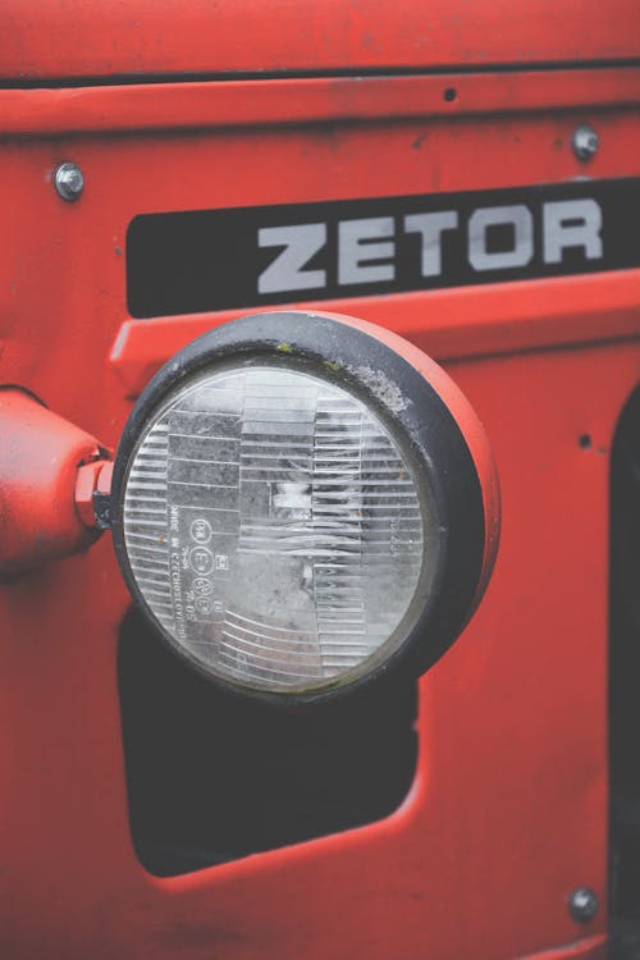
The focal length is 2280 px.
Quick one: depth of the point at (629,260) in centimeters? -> 141 cm
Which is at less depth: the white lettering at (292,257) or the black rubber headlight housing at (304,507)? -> The black rubber headlight housing
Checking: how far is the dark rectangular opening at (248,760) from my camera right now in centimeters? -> 136 cm
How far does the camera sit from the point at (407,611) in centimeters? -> 107 cm
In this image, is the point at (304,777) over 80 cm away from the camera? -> Yes
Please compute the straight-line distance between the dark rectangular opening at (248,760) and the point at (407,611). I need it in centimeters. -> 32 cm
